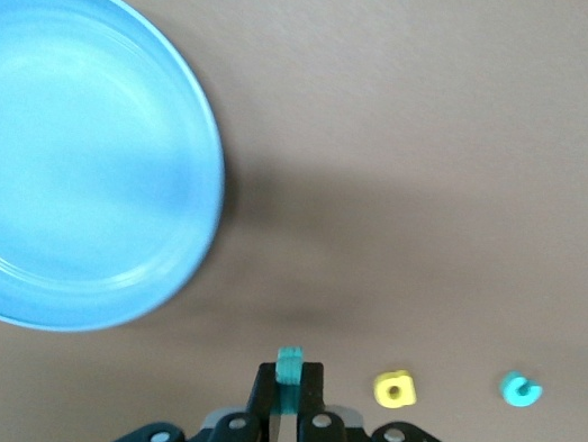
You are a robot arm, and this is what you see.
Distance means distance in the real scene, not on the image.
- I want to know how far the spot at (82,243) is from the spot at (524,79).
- 28.3 centimeters
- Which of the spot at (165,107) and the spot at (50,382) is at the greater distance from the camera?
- The spot at (50,382)
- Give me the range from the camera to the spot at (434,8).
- 23.8 centimeters
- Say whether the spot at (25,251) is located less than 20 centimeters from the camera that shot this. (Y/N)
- N
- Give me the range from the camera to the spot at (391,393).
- 30.3 centimeters
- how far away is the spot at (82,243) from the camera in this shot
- 27.5 centimeters
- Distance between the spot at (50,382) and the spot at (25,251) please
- 10.0 centimeters
